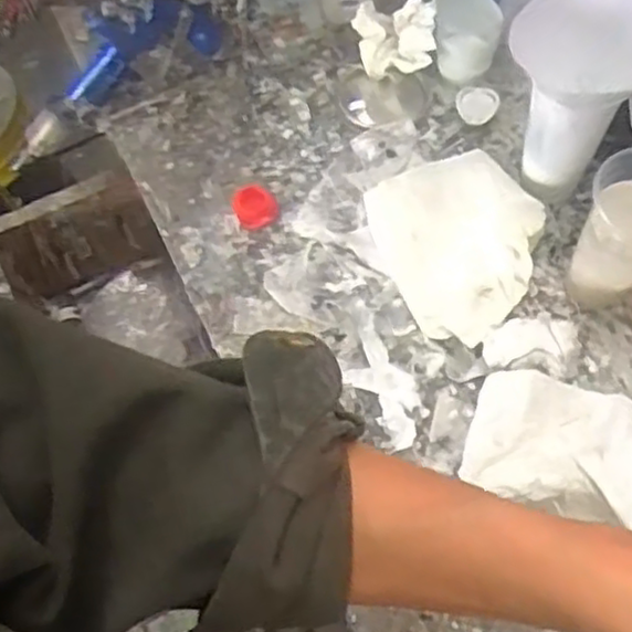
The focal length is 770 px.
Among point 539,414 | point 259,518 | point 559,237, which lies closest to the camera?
point 259,518

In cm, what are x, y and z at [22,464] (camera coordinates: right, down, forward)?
(-10.5, 5.4, 28.0)

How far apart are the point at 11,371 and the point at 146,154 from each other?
0.553 m

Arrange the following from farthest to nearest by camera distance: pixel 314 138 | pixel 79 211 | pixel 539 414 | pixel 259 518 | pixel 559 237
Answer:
pixel 79 211 → pixel 314 138 → pixel 559 237 → pixel 539 414 → pixel 259 518

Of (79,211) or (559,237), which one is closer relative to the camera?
(559,237)

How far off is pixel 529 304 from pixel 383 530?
18.18 inches

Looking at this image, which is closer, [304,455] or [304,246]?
[304,455]

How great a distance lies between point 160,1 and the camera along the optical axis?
0.764 meters

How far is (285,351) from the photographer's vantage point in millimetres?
308

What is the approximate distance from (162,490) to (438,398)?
0.402 m

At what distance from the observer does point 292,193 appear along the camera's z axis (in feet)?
2.508

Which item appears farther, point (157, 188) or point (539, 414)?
point (157, 188)

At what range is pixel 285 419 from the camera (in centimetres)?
28.7

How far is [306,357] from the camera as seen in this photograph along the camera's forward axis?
30.7 centimetres

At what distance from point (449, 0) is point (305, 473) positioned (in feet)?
2.172

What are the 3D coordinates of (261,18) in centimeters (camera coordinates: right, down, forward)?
(-6.0, -33.2, 90.8)

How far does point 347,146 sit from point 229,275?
180 millimetres

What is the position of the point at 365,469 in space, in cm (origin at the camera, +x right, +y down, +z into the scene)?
(1.9, 5.9, 28.9)

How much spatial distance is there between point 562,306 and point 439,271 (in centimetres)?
11.6

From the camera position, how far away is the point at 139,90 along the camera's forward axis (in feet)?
2.785

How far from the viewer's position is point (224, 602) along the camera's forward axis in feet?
0.936

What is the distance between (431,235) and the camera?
71.8cm

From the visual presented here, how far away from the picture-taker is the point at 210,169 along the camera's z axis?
0.789 metres
